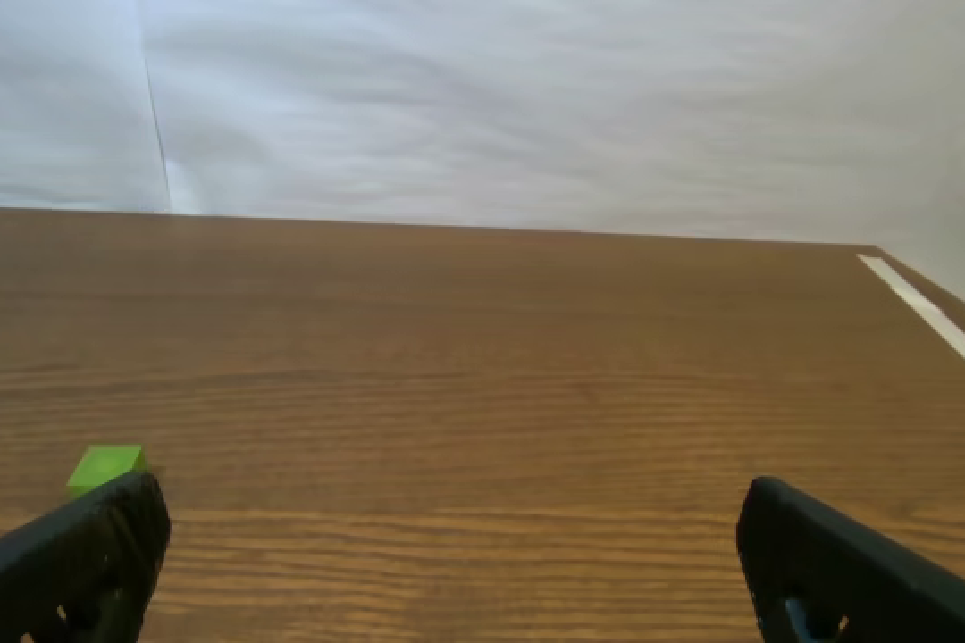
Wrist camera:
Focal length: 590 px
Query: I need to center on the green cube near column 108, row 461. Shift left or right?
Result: left
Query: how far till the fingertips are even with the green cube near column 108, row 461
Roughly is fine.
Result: 0.12 meters in the pointing direction.
